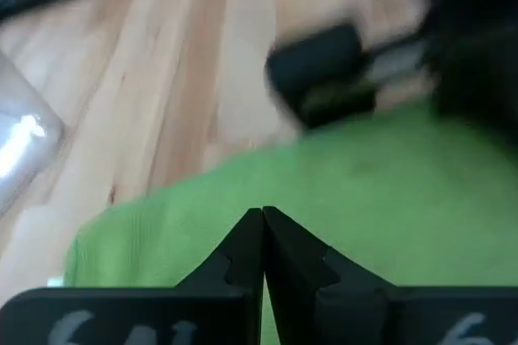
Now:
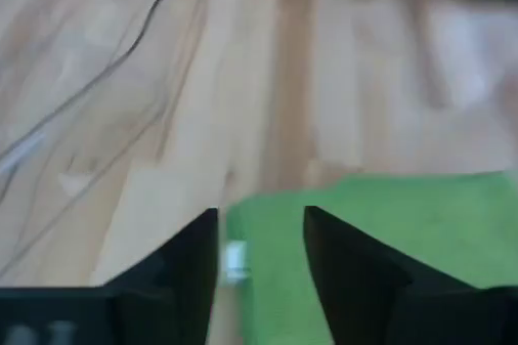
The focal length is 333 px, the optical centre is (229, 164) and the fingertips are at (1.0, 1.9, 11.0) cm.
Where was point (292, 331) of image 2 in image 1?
out of view
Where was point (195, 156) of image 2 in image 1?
[82, 181]
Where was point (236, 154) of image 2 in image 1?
[124, 164]
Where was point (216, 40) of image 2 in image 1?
[125, 54]
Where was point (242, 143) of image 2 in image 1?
[132, 150]
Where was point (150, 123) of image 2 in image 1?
[48, 158]
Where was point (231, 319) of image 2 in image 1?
out of view
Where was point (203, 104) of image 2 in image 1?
[101, 123]
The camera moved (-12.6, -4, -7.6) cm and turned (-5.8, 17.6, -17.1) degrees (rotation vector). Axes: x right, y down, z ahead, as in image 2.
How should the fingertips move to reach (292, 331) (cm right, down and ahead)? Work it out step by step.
Same point in image 1: out of view, so can't triangulate
Depth by eye ≈ 19.5 cm
Right of the camera = (x - centre x) × depth / focal length = (292 - 229) × 19.5 / 333 = 3.7 cm
Down from the camera = (y - centre y) × depth / focal length = (331 - 164) × 19.5 / 333 = 9.8 cm
From the fingertips = (right, down, depth) - fingertips = (3.7, 9.8, 19.5) - (1.0, 1.9, 11.0) = (2.7, 7.9, 8.5) cm
Between the fingers? no
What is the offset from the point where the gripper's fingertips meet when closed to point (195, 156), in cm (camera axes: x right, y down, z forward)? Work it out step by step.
Same point in image 1: (82, 181)
Lens distortion: small
Corrected for the turn = (82, 181) rotated by (5.8, -17.6, 17.1) degrees = (-57, 76)
Shift in x = -57 - 195 = -252 px
Pixels from centre = -57 - 229 = -286 px
Depth = (focal length × move right - pixels from centre × move ahead) / shift = (333 × (-12.6) - (-286) × (-7.6)) / (-252) = (-4195.8 - 2173.6) / (-252) = -6369.4 / (-252) = 25.3 cm
Right of the camera = (x - centre x) × depth / focal length = (195 - 229) × 25.3 / 333 = -2.6 cm
Down from the camera = (y - centre y) × depth / focal length = (156 - 164) × 25.3 / 333 = -0.6 cm
From the fingertips = (right, down, depth) - fingertips = (-2.6, -0.6, 25.3) - (1.0, 1.9, 11.0) = (-3.6, -2.5, 14.3) cm
Between the fingers? no
